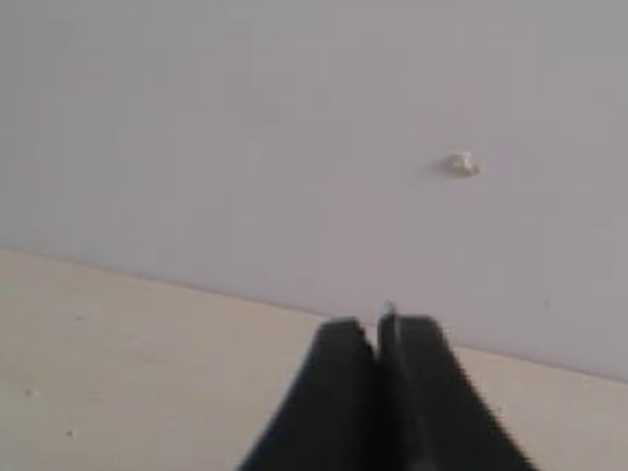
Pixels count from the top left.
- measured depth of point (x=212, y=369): 615 millimeters
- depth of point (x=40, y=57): 628 millimeters
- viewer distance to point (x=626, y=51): 607 millimeters
